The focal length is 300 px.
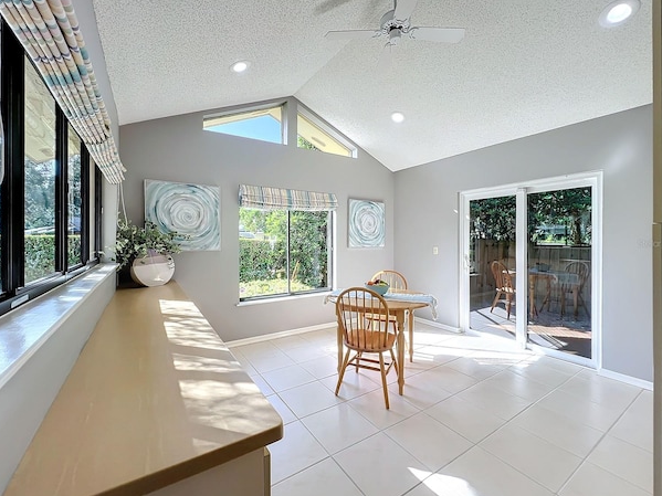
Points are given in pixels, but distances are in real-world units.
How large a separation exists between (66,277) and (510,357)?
4.06 m

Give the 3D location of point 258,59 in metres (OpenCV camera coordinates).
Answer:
(-0.65, -1.67, 2.56)

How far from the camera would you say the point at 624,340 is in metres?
2.87

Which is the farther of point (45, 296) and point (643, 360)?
point (643, 360)

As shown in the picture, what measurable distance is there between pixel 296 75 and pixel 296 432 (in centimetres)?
339

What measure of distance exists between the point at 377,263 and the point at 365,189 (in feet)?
4.03

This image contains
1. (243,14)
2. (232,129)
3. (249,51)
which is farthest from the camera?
(232,129)

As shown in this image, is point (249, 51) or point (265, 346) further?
point (265, 346)

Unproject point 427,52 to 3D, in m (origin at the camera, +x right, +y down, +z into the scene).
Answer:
(0.89, -1.81, 2.71)

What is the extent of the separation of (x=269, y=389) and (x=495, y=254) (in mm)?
3220

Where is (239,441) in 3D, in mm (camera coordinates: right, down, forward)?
(-227, 475, 732)

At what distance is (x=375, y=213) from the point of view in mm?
4820

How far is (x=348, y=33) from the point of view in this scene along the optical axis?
2.14 m

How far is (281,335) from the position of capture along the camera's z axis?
398 cm

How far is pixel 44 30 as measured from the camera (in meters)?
0.74

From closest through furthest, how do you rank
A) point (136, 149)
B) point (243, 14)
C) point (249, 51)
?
point (243, 14) → point (249, 51) → point (136, 149)

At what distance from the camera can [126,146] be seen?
9.86ft

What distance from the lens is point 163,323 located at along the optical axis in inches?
69.2

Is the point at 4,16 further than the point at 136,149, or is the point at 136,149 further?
the point at 136,149

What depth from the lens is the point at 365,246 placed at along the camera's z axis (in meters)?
4.71

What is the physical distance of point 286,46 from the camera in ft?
8.31

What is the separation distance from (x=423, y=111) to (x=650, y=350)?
10.5 feet

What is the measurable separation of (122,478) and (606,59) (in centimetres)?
375
